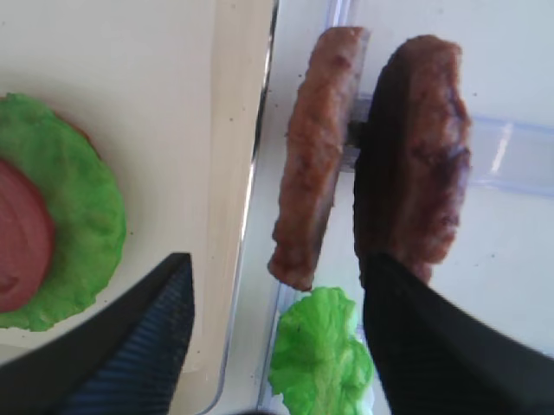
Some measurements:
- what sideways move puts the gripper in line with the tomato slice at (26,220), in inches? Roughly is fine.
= 4 left
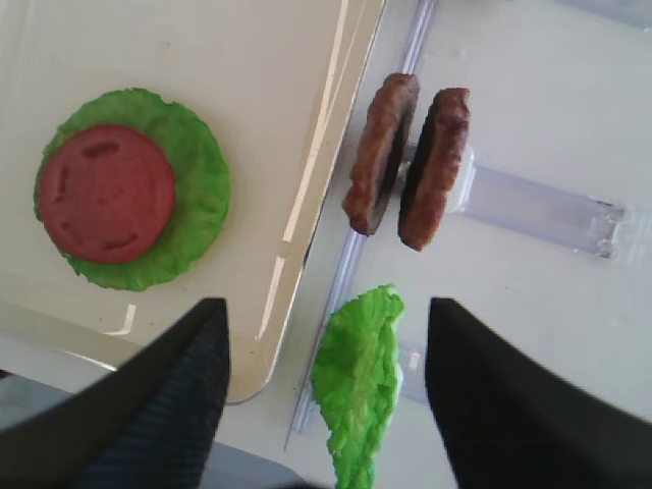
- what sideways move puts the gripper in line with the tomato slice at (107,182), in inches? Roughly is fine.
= 5 left
